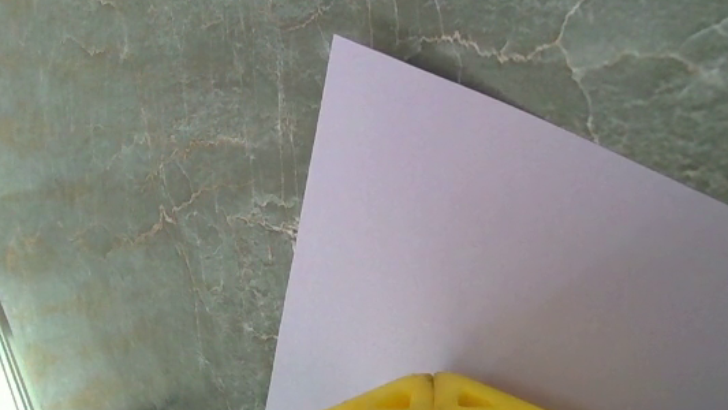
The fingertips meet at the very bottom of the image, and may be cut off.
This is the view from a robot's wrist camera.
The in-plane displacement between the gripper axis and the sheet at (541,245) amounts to 1.5 centimetres to the right and 3.2 centimetres up.
